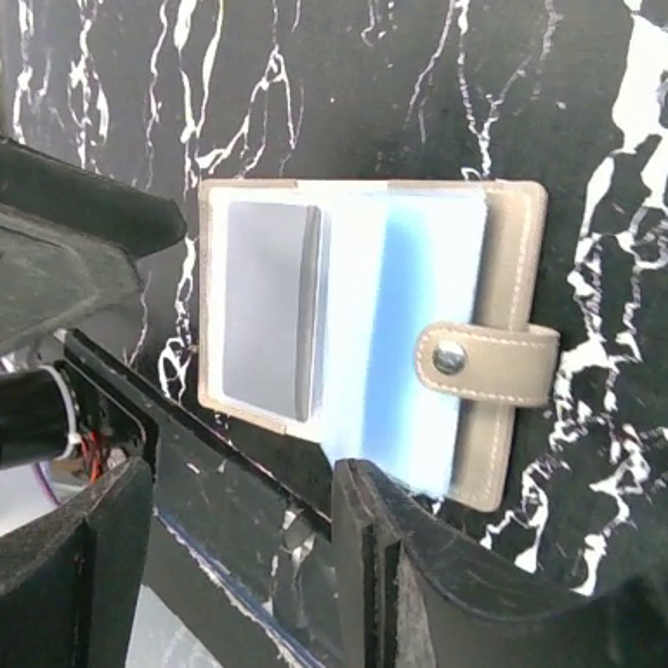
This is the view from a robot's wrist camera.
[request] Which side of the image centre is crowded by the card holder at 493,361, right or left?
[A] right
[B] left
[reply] A
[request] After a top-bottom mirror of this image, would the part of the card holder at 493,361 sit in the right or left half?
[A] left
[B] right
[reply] B
